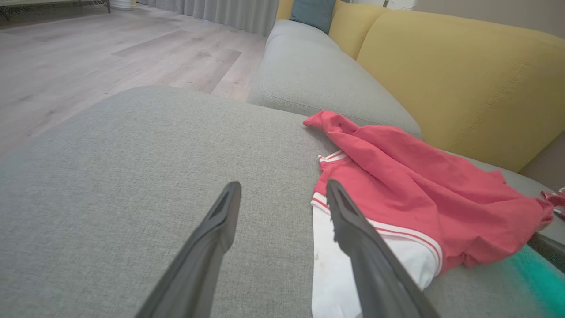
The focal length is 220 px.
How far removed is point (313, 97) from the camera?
61.8 cm

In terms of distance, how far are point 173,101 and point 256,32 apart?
3537mm

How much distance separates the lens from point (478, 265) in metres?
0.230

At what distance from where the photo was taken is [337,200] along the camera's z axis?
0.091m

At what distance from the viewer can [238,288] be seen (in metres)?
0.166

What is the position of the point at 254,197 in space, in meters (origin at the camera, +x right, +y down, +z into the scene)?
(-0.030, 0.030, 0.232)

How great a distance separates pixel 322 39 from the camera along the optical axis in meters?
1.605

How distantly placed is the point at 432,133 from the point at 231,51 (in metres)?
2.032

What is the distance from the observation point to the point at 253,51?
234.6cm

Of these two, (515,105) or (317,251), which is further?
(515,105)

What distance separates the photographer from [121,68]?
1245 mm

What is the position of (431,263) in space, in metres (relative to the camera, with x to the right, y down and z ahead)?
(0.125, 0.080, 0.177)

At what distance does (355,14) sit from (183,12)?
2.673 m

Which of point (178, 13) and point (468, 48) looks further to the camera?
point (178, 13)

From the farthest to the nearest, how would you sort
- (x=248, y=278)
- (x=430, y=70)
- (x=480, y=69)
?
(x=430, y=70)
(x=480, y=69)
(x=248, y=278)

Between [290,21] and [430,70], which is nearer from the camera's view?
[430,70]

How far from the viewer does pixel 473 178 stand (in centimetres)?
30.1

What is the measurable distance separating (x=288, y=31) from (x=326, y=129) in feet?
5.197

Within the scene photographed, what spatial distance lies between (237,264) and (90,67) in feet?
5.194

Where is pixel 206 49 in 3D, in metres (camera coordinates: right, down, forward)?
(-0.693, -1.094, 1.951)

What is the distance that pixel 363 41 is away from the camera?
141.1cm

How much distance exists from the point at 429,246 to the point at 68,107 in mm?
1269

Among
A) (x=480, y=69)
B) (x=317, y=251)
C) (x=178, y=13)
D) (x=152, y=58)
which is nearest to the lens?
(x=317, y=251)
